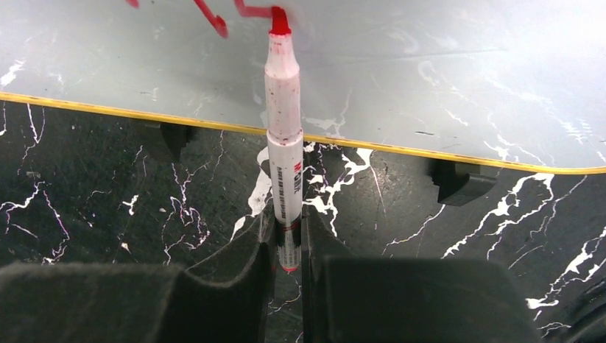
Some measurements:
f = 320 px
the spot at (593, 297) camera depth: 203mm.
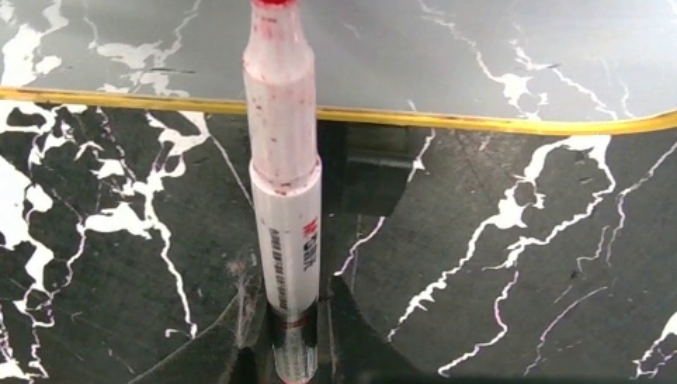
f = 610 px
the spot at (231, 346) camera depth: 95mm.
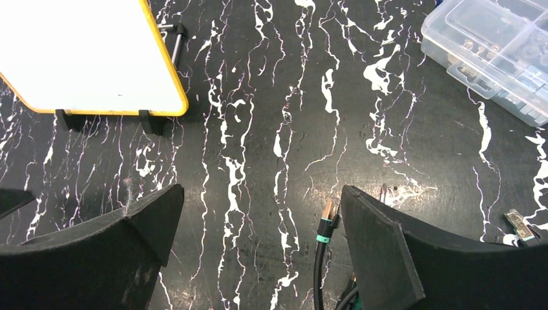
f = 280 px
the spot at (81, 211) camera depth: 382mm.
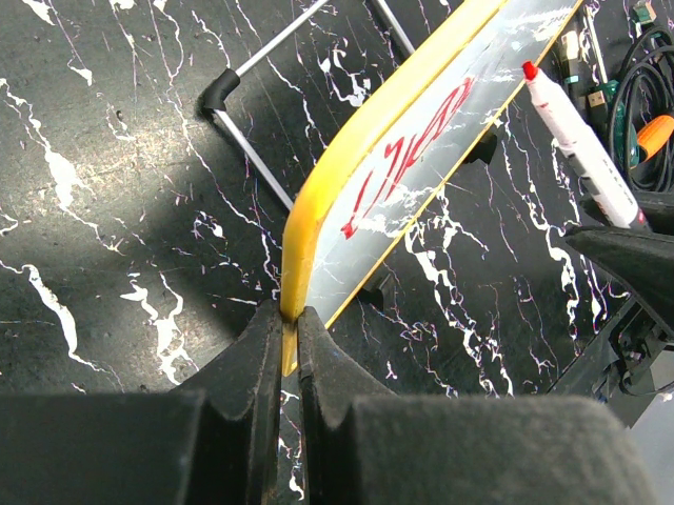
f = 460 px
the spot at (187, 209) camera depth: 248mm.
